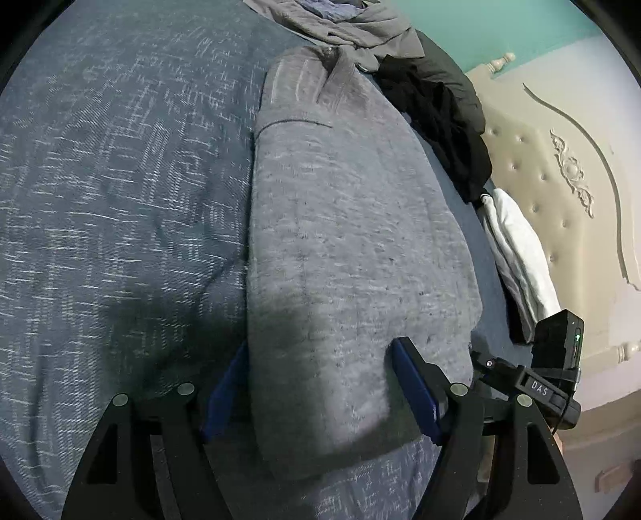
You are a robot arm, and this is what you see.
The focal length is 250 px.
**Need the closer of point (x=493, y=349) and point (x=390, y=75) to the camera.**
point (x=493, y=349)

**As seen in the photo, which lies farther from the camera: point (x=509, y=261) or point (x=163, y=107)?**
point (x=509, y=261)

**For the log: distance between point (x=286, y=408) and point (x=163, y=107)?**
roughly 18.1 cm

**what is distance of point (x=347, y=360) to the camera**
roughly 9.6 cm

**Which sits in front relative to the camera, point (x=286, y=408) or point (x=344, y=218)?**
point (x=286, y=408)

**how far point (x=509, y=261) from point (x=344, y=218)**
roughly 49.7 cm

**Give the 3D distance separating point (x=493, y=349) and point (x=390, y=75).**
roughly 55.5 cm

